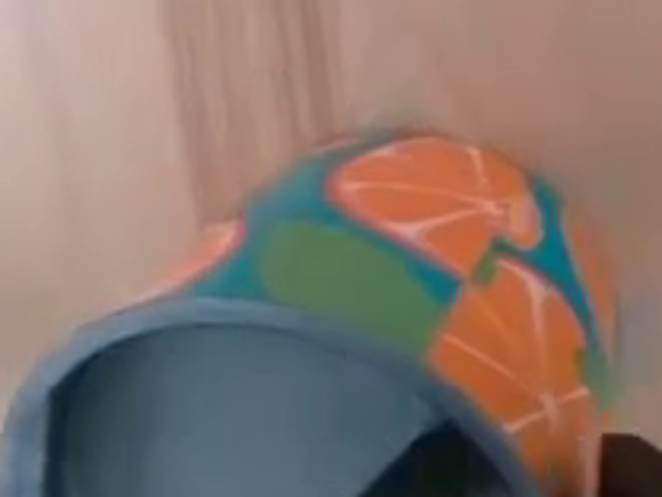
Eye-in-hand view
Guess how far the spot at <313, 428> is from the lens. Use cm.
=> It's about 10.7 cm away.
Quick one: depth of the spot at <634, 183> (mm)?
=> It's about 133 mm away.
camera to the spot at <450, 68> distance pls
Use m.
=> It's 0.135 m away.
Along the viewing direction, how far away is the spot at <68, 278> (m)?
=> 0.169 m, roughly.
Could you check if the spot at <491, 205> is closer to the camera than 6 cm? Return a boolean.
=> False
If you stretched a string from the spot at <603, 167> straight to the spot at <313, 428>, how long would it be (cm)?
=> I get 5.5 cm.
